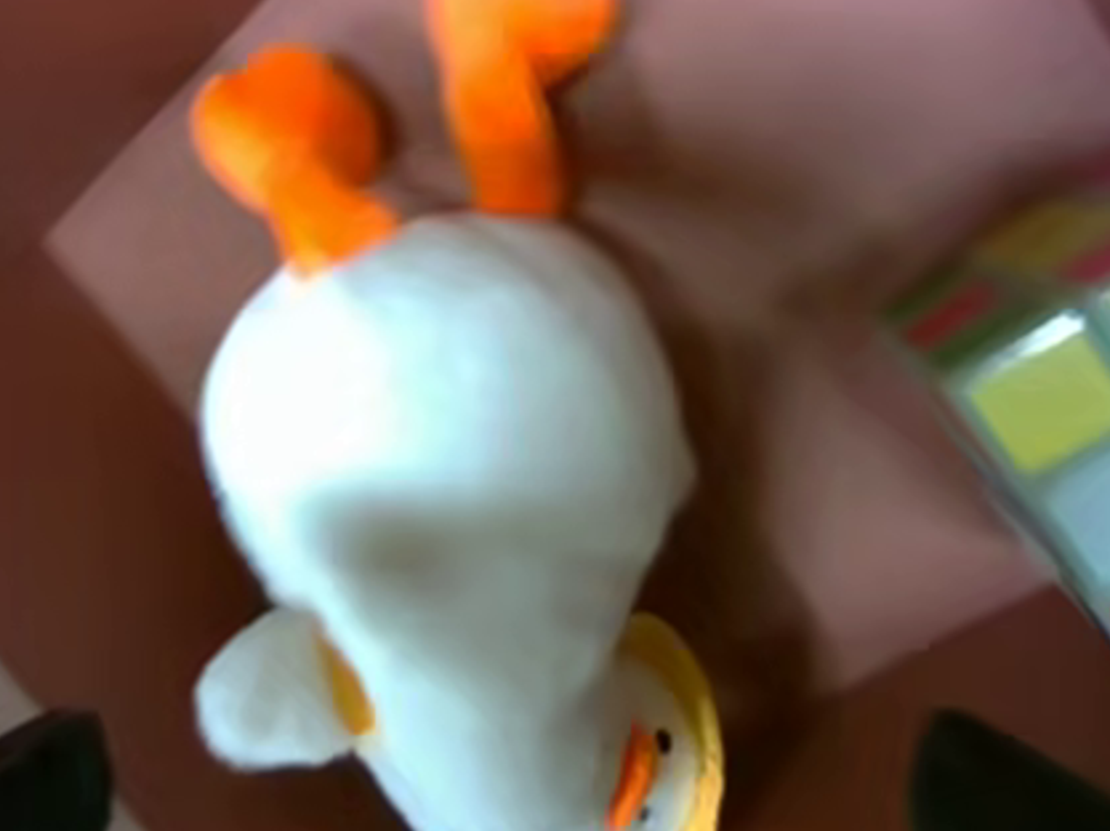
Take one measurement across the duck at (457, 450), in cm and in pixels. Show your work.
Physical size ≈ 7.6 cm
Edges: (212, 476), (683, 428)
Size in the image = √((683 - 212)² + (476 - 428)²) = 473 px
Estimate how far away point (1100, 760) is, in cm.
12.9
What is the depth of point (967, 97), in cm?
15.3
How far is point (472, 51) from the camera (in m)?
0.15
